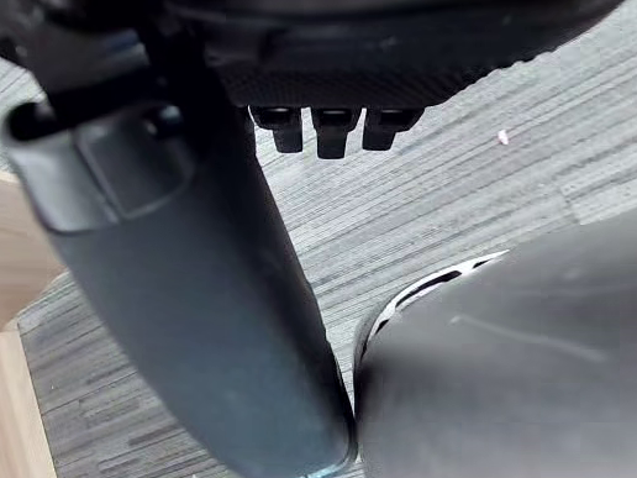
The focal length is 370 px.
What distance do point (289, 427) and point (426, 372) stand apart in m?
0.03

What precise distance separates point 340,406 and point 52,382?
95.1 centimetres

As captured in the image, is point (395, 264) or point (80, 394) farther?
point (80, 394)

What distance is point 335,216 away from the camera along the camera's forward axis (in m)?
0.63

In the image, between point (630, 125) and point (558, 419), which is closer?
point (558, 419)

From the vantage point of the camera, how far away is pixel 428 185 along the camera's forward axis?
23.11 inches

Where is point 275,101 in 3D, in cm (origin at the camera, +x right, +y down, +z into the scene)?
(-0.7, -2.4, 6.5)

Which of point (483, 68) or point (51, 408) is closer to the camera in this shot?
point (483, 68)

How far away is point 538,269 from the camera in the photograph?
0.233 feet

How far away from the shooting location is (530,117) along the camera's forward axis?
55.3cm

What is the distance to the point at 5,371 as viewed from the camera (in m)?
0.76

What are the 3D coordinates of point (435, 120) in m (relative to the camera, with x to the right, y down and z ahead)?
(0.183, -0.187, 0.597)

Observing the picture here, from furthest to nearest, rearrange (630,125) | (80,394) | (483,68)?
(80,394) → (630,125) → (483,68)

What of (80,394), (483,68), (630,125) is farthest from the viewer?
(80,394)

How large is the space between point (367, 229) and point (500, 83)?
0.29m

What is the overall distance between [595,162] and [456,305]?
1.867ft

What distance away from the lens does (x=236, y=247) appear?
52 millimetres

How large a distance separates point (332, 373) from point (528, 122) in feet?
1.96

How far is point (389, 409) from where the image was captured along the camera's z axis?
0.270 feet

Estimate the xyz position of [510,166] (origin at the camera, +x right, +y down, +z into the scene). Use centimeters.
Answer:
(27.9, -10.6, 55.3)

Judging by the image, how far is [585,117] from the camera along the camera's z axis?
1.739ft

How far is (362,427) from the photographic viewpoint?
8.9 centimetres

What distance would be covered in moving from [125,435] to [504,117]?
34.22 inches
